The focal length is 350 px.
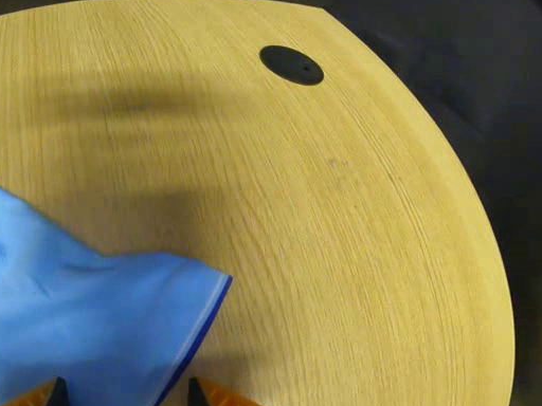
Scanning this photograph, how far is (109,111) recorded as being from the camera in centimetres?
16.9

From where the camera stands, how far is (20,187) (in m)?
0.128

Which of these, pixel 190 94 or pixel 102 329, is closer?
pixel 102 329

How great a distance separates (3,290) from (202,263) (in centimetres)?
9.1

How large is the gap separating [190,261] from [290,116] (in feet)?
0.423

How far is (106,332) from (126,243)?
45mm

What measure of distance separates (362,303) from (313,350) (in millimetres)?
40

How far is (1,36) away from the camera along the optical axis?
177 mm

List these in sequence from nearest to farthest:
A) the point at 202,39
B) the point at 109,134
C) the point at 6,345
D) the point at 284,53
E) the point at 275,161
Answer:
the point at 6,345, the point at 109,134, the point at 275,161, the point at 202,39, the point at 284,53

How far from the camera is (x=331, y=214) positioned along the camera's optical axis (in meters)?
0.188

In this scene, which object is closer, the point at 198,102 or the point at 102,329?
the point at 102,329

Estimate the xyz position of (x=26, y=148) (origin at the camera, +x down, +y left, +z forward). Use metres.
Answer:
(-0.036, 0.120, 0.139)

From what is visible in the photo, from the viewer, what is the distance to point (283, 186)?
184mm

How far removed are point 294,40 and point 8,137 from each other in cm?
25.6

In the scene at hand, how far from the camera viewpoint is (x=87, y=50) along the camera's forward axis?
0.630 feet

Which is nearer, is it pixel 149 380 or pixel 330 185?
pixel 149 380

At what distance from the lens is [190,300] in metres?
0.135

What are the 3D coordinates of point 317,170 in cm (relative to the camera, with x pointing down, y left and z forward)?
(-2.1, -2.8, 20.1)

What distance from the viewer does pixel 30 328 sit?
0.104 m

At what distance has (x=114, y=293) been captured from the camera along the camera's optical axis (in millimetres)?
125

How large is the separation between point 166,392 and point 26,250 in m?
0.095

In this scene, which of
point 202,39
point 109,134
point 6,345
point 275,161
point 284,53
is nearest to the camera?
point 6,345

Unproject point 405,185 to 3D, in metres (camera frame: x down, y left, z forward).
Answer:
(-0.016, -0.100, 0.231)
